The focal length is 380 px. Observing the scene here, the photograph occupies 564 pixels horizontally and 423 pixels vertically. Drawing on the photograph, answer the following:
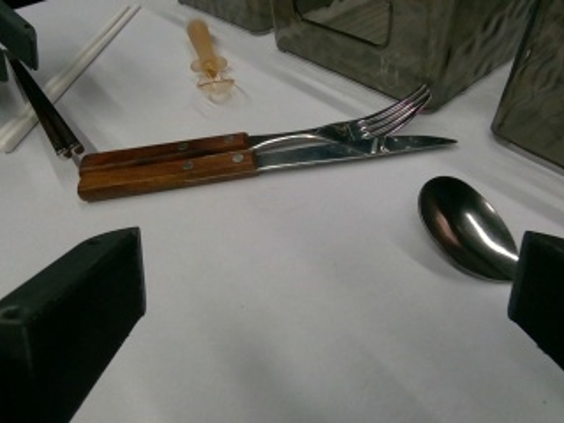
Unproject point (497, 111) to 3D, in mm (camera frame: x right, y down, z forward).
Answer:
(113, -52, 199)

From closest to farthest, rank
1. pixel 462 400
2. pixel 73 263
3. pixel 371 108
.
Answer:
pixel 73 263
pixel 462 400
pixel 371 108

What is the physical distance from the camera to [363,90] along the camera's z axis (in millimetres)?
252

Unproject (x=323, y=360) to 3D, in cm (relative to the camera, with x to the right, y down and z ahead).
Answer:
(1.5, 5.4, 13.8)

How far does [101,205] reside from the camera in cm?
20.9

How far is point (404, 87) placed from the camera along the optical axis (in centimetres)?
23.0

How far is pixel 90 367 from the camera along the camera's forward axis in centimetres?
6.7

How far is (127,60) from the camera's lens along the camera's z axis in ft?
1.068

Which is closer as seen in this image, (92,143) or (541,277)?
(541,277)

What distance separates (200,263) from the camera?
0.574 ft

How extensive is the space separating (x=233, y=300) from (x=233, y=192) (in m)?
0.063

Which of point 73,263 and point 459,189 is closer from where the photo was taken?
point 73,263

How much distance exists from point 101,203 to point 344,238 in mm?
133

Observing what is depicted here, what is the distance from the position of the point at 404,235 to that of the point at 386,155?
5.5 centimetres

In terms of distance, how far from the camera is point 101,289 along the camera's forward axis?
0.070m

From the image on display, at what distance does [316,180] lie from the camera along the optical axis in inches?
7.89

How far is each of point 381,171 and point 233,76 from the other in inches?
5.74

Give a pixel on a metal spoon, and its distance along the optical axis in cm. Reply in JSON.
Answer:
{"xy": [464, 224], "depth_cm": 15.3}
